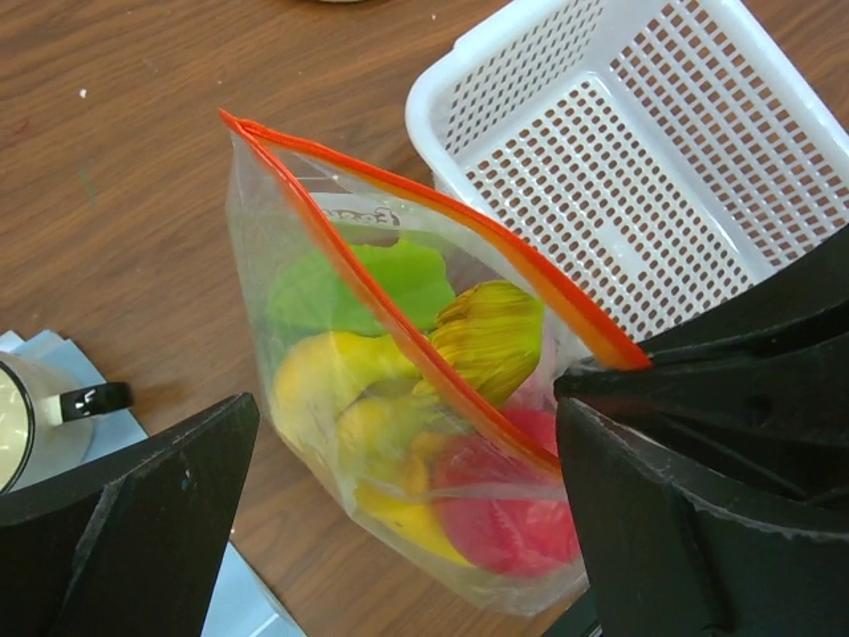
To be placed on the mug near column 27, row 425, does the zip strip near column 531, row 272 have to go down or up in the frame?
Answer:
down
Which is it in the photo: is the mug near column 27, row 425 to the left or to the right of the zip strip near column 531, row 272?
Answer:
left
